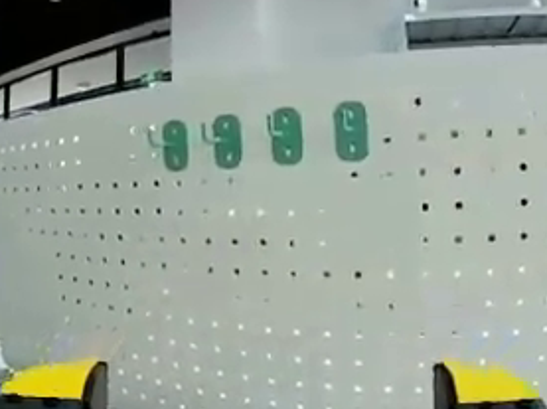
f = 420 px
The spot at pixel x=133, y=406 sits 42.4 cm from the camera.
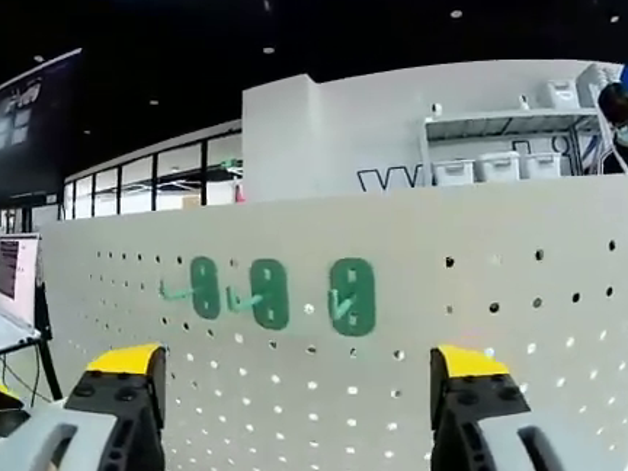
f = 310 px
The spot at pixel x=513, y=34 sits 187.5 cm from the camera.
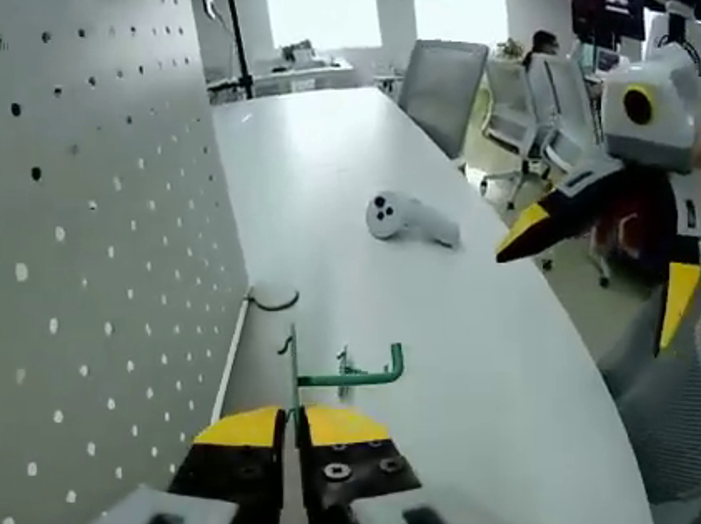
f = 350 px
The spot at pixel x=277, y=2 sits 404.2 cm from the camera.
